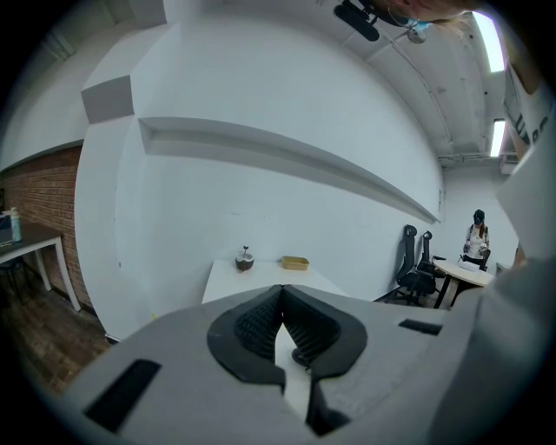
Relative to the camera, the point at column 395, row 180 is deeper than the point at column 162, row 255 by 39.4 centimeters.
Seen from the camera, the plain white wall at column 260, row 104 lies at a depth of 56.6 centimeters.
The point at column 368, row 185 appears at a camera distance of 109.0 centimeters.
